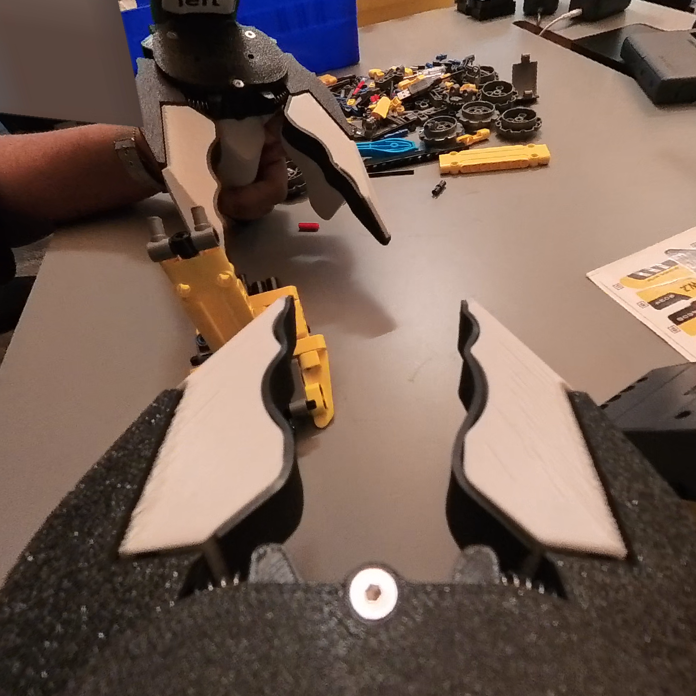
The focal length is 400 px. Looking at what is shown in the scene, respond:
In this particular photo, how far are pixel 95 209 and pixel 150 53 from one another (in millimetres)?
193

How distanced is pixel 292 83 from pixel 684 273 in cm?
26.0

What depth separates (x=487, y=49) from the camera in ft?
1.611

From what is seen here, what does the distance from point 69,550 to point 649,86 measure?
0.507 m

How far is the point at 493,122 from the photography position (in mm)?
360

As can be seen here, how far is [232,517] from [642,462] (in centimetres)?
7.4

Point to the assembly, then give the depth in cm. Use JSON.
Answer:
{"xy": [225, 290], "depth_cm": 16.8}

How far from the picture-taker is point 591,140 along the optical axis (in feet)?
1.057

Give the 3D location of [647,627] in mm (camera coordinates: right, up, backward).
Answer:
(39, -37, -50)

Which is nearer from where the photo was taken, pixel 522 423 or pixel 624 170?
pixel 522 423

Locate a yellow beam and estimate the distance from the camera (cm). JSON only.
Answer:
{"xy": [494, 160], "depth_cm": 31.4}

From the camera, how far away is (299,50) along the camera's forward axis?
505 mm

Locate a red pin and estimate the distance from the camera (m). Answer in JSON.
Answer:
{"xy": [308, 227], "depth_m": 0.310}

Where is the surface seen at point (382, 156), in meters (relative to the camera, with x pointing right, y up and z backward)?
(0.034, 0.171, -0.353)

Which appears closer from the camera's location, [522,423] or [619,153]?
[522,423]

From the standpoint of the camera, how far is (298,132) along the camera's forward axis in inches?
9.11

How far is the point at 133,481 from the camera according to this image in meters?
0.075

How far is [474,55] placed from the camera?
1.485 feet

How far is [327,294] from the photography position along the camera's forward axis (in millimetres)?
266

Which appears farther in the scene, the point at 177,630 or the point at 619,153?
the point at 619,153
